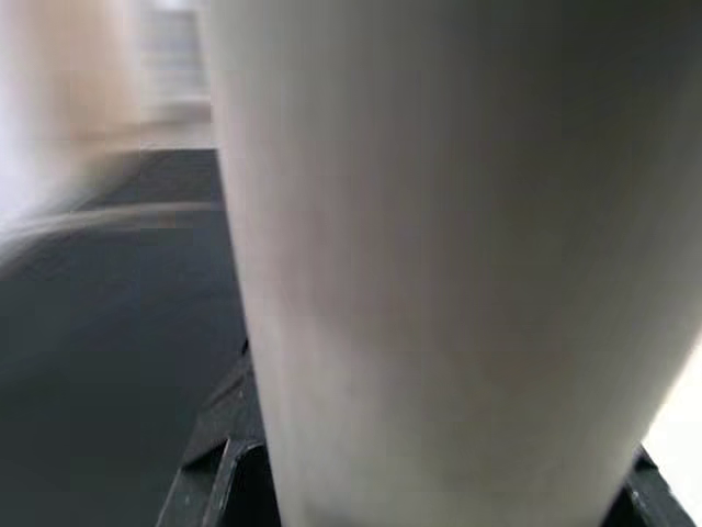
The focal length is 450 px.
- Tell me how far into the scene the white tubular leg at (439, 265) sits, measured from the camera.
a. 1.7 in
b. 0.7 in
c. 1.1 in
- a. 1.7 in
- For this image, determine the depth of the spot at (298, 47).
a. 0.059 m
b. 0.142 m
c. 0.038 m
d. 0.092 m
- c. 0.038 m
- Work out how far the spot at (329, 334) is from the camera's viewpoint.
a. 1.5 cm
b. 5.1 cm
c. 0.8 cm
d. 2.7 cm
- b. 5.1 cm
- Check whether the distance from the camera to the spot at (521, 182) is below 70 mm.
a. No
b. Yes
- b. Yes
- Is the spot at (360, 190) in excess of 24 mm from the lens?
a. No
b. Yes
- b. Yes
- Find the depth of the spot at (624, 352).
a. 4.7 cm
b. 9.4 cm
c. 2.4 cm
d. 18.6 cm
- a. 4.7 cm
